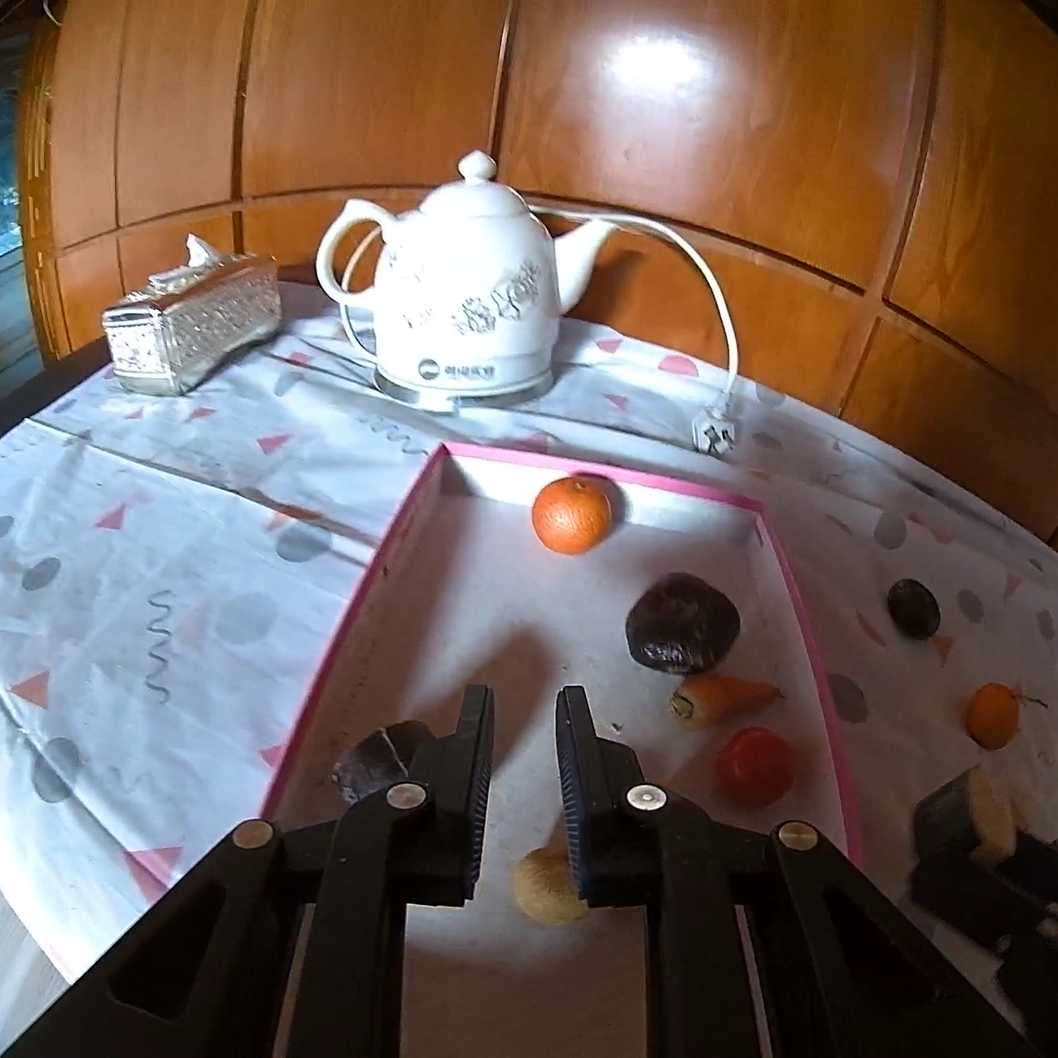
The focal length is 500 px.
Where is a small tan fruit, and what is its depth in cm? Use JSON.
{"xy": [546, 884], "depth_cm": 11.9}
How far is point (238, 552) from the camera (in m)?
0.23
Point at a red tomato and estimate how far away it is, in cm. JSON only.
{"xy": [755, 766], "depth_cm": 15.3}
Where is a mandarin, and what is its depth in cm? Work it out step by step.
Location: (572, 515)
Edge pixels: (535, 533), (608, 497)
Size in the image = √((608 − 535)² + (533 − 497)²) = 81 px
Actual size ≈ 4.0 cm
Depth = focal length × actual size ÷ size in the image = 500 × 4.0 ÷ 81 = 24.7 cm
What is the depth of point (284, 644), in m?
0.20
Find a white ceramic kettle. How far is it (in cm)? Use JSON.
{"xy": [469, 302], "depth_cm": 30.6}
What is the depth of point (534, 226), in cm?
30.2
